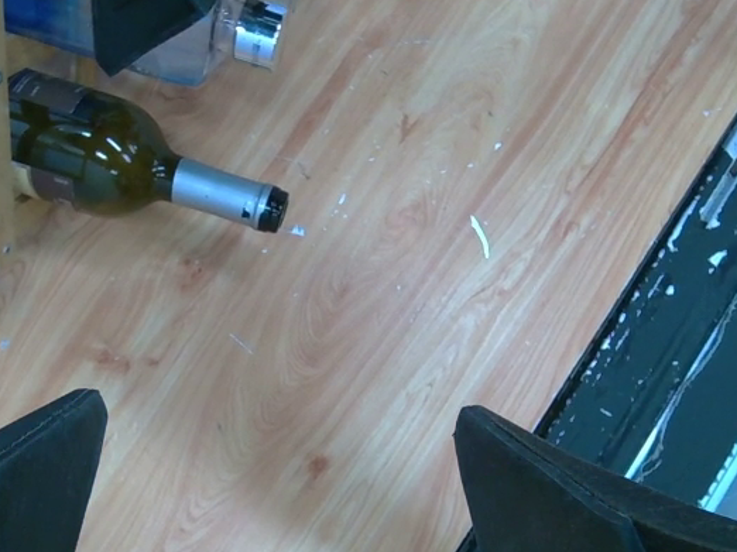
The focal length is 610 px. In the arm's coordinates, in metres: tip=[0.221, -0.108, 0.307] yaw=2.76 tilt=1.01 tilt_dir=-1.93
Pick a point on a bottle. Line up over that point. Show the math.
Bottle: pixel (96, 163)
Going straight down, the gripper lands at: (295, 415)
Gap right in the image ≈ -0.115 m
Gap up in the image ≈ 0.142 m
Image right, in the arm's axes = (cos(yaw), sin(yaw)) = (cos(2.76), sin(2.76)) = (-0.928, 0.372)
Image up, in the arm's axes = (-sin(yaw), cos(yaw)) = (-0.372, -0.928)
Move = gap right × image right + gap up × image up = -0.115 × (-0.928, 0.372) + 0.142 × (-0.372, -0.928) = (0.054, -0.175) m
New position = tip + move = (0.221, -0.108) + (0.054, -0.175) = (0.275, -0.283) m
Distance to move = √(0.054² + (-0.175)²) = 0.183 m
Lined up to begin with (within 0.02 m)? 0.183 ≥ 0.02, so no
